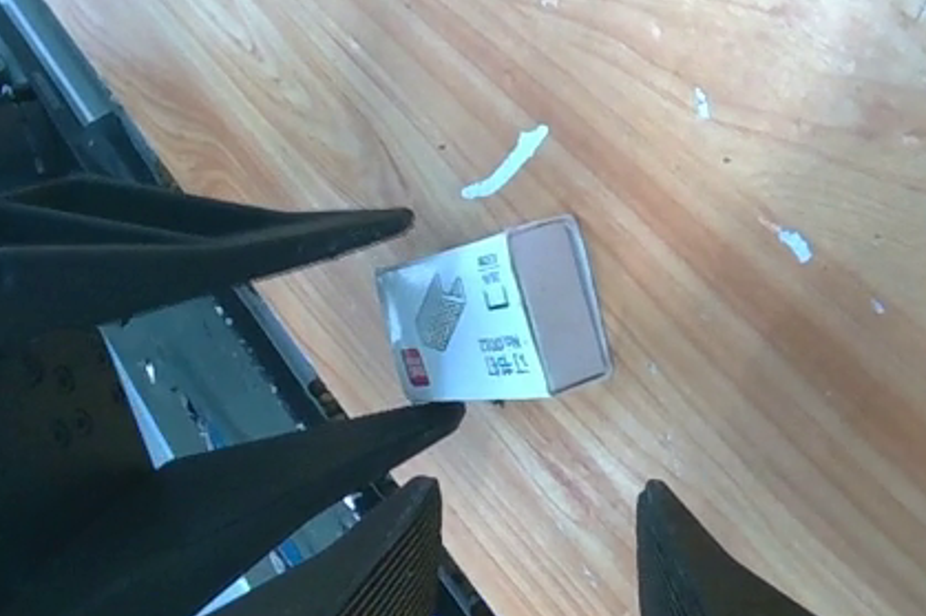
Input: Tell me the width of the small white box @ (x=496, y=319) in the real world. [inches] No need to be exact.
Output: 1
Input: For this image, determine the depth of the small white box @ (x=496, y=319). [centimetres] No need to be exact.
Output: 17
